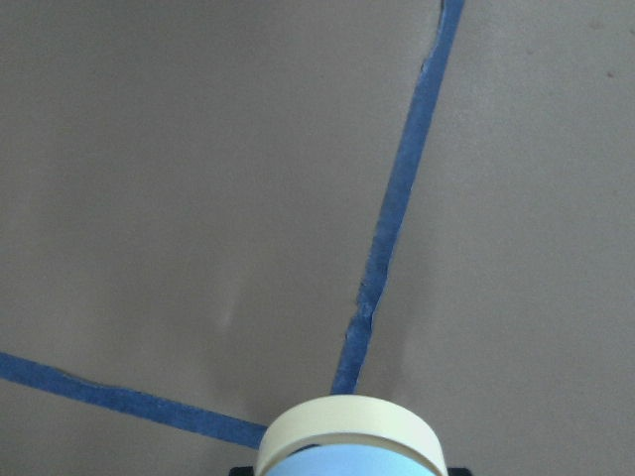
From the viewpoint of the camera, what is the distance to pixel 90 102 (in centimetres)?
18.4

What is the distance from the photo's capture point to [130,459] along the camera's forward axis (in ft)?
0.610

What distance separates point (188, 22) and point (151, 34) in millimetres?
15

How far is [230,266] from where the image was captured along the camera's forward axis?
7.40 inches

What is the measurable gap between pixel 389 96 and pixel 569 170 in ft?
0.273

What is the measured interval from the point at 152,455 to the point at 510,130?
0.656 ft

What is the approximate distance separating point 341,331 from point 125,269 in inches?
3.59

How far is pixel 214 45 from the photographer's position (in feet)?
0.614

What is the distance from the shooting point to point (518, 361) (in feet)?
0.643

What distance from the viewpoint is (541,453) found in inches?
7.75

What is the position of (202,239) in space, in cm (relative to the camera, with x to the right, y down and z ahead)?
(-4.7, -0.1, 18.7)

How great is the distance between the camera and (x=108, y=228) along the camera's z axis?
0.185 metres

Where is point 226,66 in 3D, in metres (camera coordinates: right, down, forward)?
(-0.037, -0.071, 0.187)

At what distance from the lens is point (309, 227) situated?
190 mm

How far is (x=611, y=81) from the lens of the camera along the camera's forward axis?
0.198 metres

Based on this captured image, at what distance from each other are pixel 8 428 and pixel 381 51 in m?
0.215

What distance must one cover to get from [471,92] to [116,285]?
16.6 centimetres

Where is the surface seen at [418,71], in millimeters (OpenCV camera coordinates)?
(42, -71, 193)
